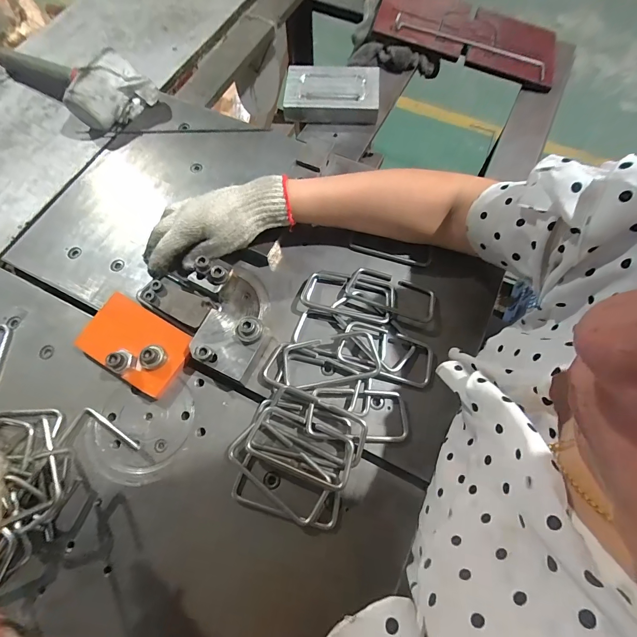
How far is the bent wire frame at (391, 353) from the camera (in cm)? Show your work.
Endpoints: (343, 332), (433, 366)
Real size: about 10.6 cm
Size in the image = sqrt((433 - 343)^2 + (366 - 332)^2) = 96 px
Focal length: about 340 px
Distance = focal length * real size / size in the image = 340 * 10.6 / 96 = 37.5 cm
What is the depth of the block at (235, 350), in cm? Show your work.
Endpoints: (201, 324), (259, 357)
Real size: about 7.4 cm
Size in the image = sqrt((259 - 201)^2 + (357 - 324)^2) = 67 px
Distance = focal length * real size / size in the image = 340 * 7.4 / 67 = 37.6 cm
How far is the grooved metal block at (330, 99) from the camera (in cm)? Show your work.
Endpoints: (283, 94), (379, 96)
Real size: about 14.9 cm
Size in the image = sqrt((379 - 283)^2 + (96 - 94)^2) = 96 px
Distance = focal length * real size / size in the image = 340 * 14.9 / 96 = 52.8 cm
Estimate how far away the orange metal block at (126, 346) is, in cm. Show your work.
Endpoints: (93, 316), (179, 373)
Real size: about 11.8 cm
Size in the image = sqrt((179 - 93)^2 + (373 - 316)^2) = 103 px
Distance = focal length * real size / size in the image = 340 * 11.8 / 103 = 39.0 cm
